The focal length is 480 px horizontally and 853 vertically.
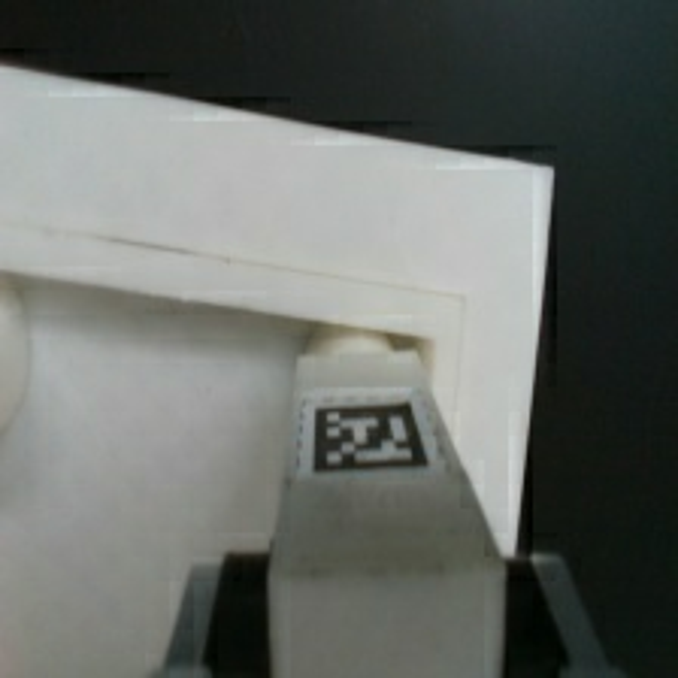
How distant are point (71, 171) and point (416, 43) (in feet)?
0.311

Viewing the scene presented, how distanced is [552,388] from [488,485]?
0.138 feet

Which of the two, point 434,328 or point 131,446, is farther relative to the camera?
point 131,446

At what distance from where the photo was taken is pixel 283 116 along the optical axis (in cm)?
14.3

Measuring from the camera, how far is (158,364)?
149mm

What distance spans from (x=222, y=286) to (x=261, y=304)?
10 millimetres

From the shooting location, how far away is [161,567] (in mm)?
158

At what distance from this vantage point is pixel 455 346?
12.6cm

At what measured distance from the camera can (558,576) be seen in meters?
0.078

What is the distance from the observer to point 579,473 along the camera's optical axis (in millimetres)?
163

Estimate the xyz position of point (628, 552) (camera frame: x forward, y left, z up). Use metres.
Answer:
(0.168, -0.099, -0.043)

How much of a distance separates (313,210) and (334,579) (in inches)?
2.62

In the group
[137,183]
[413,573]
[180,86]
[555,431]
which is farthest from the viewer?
[555,431]

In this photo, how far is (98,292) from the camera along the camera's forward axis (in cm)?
14.5

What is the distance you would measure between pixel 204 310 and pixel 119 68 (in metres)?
0.046

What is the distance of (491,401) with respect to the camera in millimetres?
128

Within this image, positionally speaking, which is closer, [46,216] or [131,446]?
[46,216]

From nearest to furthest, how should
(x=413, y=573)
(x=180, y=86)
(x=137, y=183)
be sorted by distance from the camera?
(x=413, y=573)
(x=137, y=183)
(x=180, y=86)

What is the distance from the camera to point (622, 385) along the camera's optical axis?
0.523 ft

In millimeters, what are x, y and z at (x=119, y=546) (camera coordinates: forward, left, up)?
(156, 73, -39)

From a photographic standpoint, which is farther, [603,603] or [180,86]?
[603,603]

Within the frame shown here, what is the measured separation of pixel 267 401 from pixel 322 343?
3.3 centimetres

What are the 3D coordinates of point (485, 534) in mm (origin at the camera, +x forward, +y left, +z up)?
(67, -20, -16)
